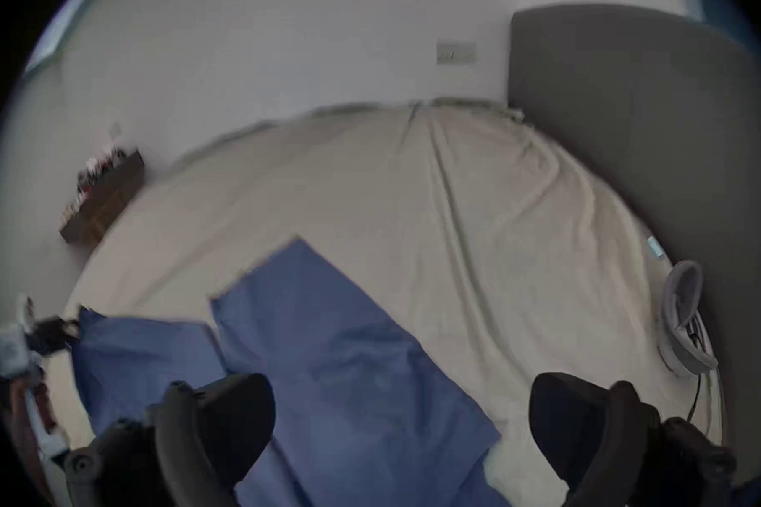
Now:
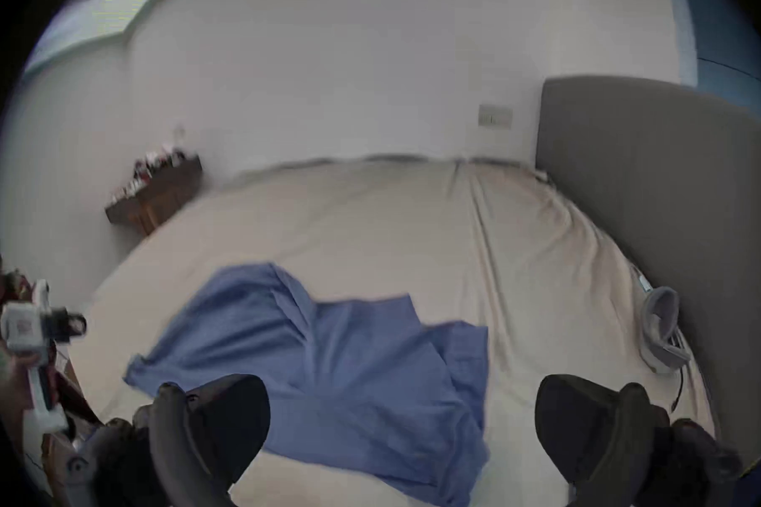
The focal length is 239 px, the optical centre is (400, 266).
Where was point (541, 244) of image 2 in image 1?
[524, 197]
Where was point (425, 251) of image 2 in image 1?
[364, 221]
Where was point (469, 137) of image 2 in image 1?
[428, 78]
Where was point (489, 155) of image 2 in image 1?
[453, 97]
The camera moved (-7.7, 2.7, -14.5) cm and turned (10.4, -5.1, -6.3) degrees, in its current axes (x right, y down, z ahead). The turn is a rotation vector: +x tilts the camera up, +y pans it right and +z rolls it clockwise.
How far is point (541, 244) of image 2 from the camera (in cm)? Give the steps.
In image 1: (524, 197)
Lens distortion: too large to triangulate
Depth by eye ≈ 55.4 cm
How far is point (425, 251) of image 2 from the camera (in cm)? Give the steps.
In image 1: (364, 221)
Lens distortion: small
With the camera's turn undone = (364, 221) rotated by (-10.4, 5.1, 6.3) degrees = (389, 263)
Shift in x = 389 - 425 = -36 px
Pixels from centre = 389 - 400 = -11 px
Depth = (focal length · move right - pixels from centre · move ahead) / shift = (239 · (-7.7) - (-11) · (-14.5)) / (-36) = (-1840.3 - 159.5) / (-36) = -1999.8 / (-36) = 55.5 cm
